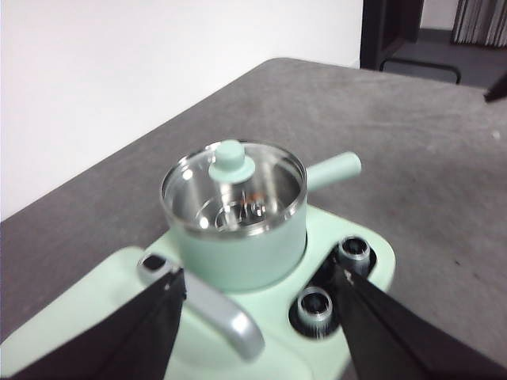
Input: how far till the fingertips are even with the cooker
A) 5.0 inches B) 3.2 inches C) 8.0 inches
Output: C
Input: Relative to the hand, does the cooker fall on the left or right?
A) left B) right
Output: A
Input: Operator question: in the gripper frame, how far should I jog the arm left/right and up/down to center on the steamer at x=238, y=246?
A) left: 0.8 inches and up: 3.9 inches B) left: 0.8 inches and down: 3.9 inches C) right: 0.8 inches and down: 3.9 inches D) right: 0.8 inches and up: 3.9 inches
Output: B
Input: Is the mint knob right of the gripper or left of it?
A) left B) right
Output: A
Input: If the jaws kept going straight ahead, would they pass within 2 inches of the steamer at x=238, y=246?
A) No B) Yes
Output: A
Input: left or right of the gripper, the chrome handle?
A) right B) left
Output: B
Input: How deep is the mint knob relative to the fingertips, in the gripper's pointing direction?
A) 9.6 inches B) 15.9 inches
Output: A
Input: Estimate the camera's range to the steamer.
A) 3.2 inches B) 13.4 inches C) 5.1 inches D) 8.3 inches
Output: B
